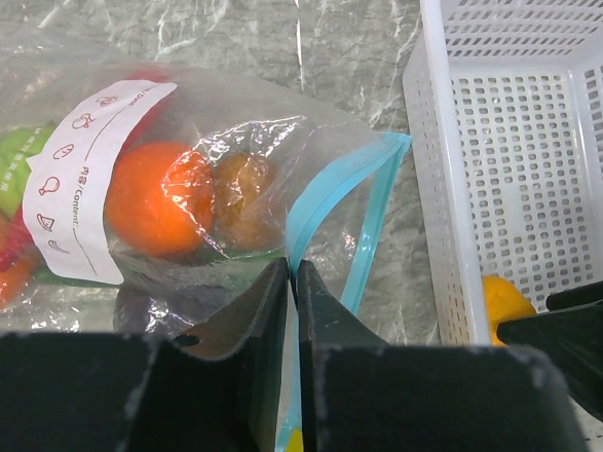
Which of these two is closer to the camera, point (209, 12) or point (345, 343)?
point (345, 343)

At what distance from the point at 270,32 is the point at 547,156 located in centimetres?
28.5

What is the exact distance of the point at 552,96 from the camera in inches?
15.15

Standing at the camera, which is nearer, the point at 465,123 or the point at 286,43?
the point at 286,43

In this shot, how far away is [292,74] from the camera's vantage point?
0.329m

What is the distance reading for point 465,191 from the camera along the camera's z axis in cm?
24.1

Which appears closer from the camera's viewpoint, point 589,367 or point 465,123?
point 589,367

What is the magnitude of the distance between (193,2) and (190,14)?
0.035ft

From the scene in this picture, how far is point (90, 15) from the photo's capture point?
0.294 m

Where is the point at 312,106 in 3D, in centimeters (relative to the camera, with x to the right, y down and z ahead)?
(0.9, -9.8, 32.7)

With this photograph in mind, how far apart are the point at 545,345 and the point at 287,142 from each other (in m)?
0.228

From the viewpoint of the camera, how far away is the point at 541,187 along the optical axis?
14.79 inches

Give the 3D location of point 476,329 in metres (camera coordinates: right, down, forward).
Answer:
(0.104, 0.061, 0.237)

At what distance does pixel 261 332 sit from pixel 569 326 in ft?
0.766

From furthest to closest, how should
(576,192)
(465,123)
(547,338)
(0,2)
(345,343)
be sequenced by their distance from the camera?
(576,192) → (465,123) → (0,2) → (547,338) → (345,343)

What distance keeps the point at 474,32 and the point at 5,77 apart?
0.351 meters

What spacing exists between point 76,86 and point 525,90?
1.270 ft

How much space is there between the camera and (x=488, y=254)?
361 millimetres

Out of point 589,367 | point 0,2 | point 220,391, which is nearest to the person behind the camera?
point 220,391

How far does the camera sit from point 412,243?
34.7 cm

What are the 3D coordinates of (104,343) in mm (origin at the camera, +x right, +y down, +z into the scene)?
(-17, 10, 34)

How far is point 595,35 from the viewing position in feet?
1.140

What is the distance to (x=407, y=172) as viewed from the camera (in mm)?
349
